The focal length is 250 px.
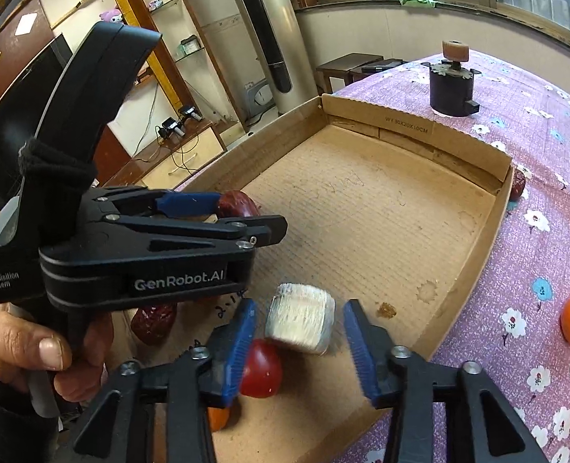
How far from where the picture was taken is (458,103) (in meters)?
0.211

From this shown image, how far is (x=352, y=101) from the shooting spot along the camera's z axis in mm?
216

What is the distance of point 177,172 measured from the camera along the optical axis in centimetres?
155.4

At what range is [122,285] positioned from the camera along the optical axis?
0.067 meters

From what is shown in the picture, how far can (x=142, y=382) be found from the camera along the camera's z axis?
0.063m

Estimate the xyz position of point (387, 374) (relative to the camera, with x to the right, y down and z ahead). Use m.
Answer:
(0.033, 0.047, 0.067)

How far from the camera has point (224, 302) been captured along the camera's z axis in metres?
0.164

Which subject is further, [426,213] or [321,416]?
[426,213]

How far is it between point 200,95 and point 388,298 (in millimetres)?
2029

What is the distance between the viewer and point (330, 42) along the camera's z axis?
55.94 inches

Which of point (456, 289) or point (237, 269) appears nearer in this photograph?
point (237, 269)

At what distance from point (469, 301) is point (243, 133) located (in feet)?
6.832

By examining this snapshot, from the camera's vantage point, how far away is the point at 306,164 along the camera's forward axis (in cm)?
22.8

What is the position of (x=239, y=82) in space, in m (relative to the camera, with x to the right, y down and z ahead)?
(-0.392, -1.239, 1.795)

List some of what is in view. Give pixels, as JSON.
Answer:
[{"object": "green cloth", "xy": [418, 0]}, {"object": "dark flat screen", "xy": [10, 123]}, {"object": "plush toy", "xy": [114, 16]}]

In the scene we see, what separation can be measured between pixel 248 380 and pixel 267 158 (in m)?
0.196

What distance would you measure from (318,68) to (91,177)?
5.179ft

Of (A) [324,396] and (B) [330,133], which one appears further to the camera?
(B) [330,133]
